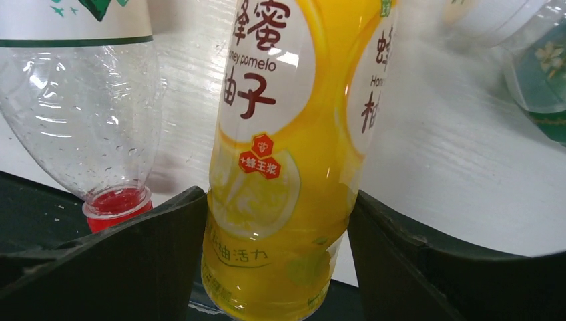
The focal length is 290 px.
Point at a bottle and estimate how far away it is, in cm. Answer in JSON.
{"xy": [309, 50], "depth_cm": 8.4}
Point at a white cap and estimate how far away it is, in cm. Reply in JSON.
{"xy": [488, 20], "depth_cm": 8.8}
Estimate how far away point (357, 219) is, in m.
0.126
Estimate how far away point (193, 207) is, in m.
0.123
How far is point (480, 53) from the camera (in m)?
0.131
